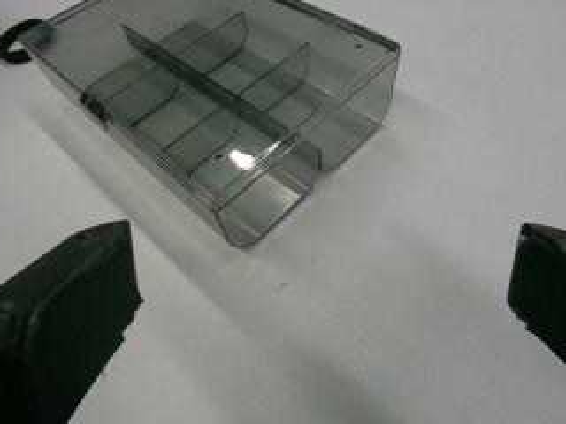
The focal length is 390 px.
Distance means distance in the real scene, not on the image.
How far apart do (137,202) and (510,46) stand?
254 mm

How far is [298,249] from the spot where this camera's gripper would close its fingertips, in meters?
0.076

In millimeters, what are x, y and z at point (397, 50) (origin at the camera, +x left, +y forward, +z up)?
(-56, 186, 79)

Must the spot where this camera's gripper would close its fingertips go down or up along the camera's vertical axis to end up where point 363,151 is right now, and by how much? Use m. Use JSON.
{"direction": "up", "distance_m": 0.040}

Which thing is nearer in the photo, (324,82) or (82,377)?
(82,377)

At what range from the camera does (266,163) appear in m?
0.157

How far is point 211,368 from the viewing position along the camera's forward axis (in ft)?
0.532

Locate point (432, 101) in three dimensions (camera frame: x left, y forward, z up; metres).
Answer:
(-0.090, 0.229, 0.066)

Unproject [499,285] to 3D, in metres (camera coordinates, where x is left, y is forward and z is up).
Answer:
(-0.095, 0.167, -0.032)

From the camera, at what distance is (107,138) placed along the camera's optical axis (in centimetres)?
24.4

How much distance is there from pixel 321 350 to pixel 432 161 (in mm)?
116

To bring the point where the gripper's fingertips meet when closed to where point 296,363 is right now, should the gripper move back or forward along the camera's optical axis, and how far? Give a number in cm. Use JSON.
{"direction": "forward", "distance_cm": 4.7}

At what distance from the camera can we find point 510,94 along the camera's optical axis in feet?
0.739

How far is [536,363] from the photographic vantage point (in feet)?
0.490

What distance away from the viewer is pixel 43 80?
0.929 feet

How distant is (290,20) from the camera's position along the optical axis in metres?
0.226

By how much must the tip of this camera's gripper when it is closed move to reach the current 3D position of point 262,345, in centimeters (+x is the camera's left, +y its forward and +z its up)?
(1.9, 5.3, -5.1)

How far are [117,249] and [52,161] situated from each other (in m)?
0.198

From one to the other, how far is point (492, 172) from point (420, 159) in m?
0.037

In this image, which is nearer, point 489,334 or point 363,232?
point 489,334

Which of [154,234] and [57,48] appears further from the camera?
[57,48]

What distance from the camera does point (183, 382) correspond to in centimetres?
16.1

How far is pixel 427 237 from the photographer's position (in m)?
0.183

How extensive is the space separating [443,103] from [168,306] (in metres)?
0.190

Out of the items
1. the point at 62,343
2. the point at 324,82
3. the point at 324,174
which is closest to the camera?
the point at 62,343

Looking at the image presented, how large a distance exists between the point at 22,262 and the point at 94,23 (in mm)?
156

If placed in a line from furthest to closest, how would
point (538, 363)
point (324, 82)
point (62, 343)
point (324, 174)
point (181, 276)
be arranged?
1. point (324, 82)
2. point (324, 174)
3. point (181, 276)
4. point (538, 363)
5. point (62, 343)
